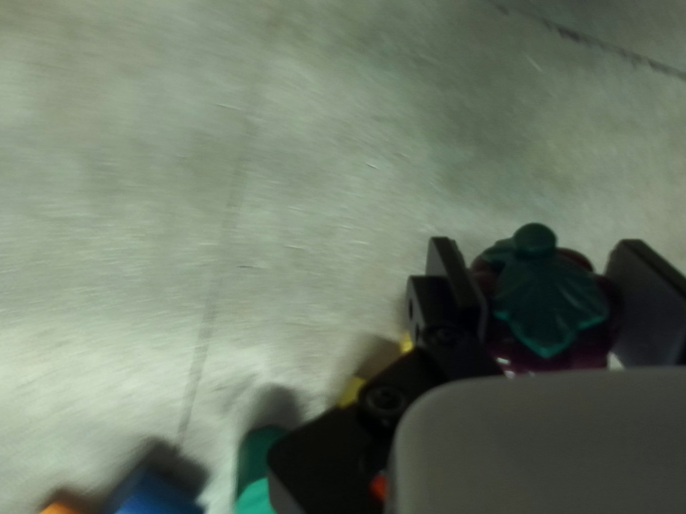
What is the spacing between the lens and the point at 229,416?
0.264 meters

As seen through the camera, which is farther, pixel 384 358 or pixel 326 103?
pixel 384 358

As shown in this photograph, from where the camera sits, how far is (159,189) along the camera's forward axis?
226 mm

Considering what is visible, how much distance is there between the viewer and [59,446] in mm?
256

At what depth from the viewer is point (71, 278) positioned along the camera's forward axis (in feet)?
0.761

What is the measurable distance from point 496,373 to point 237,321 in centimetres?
16.8

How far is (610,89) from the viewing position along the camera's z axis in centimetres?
24.4

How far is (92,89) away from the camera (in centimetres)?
20.9

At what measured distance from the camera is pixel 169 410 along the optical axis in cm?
25.9

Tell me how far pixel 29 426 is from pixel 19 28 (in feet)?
0.611

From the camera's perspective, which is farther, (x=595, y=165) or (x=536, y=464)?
(x=595, y=165)

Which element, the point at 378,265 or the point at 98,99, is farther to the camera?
the point at 378,265

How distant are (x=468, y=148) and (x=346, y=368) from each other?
12.6cm

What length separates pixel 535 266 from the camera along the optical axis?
14.4 centimetres

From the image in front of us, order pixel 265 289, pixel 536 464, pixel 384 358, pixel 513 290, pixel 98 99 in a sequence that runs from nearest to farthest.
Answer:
pixel 536 464 → pixel 513 290 → pixel 98 99 → pixel 265 289 → pixel 384 358

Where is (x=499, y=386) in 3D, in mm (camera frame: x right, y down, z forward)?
(25, 21, 81)

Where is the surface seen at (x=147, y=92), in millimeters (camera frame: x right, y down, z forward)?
(-83, -70, 213)

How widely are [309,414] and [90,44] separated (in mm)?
202

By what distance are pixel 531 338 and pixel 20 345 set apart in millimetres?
228

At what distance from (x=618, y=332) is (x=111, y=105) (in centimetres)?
20.7

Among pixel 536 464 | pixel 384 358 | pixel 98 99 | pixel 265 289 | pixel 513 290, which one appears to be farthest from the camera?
pixel 384 358

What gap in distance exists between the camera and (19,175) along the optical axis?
0.215m

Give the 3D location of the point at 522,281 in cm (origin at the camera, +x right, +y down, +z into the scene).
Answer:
(5.0, 0.7, 14.2)
